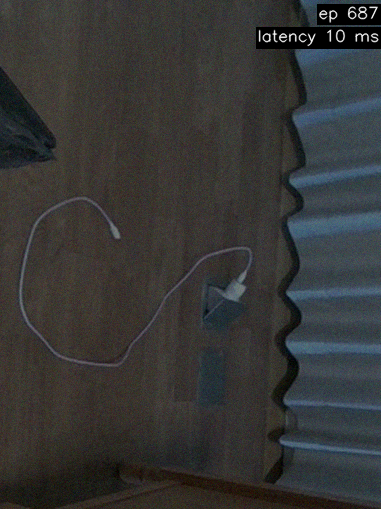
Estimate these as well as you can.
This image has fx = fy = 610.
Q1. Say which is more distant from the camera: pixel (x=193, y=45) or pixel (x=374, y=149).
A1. Pixel (x=374, y=149)

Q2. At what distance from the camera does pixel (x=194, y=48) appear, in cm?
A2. 125 centimetres

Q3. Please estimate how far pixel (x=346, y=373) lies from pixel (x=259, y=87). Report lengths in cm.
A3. 73 centimetres

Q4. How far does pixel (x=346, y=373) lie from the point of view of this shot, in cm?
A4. 151 centimetres

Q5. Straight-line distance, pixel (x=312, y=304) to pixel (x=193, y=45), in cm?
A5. 69 centimetres

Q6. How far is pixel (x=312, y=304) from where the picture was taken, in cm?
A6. 157 centimetres

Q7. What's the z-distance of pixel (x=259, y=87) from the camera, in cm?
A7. 153 centimetres

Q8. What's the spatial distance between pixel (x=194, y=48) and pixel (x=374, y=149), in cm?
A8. 54 centimetres

